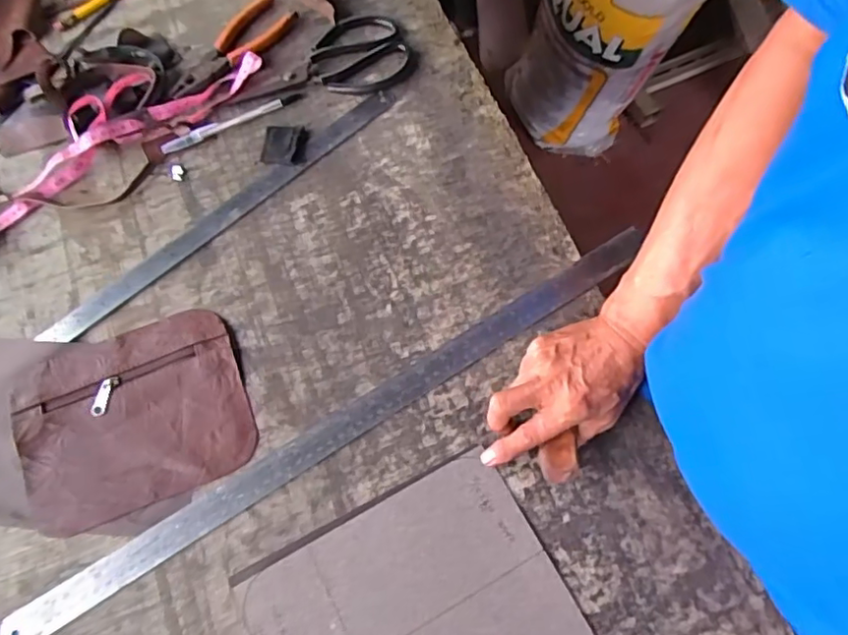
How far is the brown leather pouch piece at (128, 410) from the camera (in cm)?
51.2
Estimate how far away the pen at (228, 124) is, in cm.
61.6
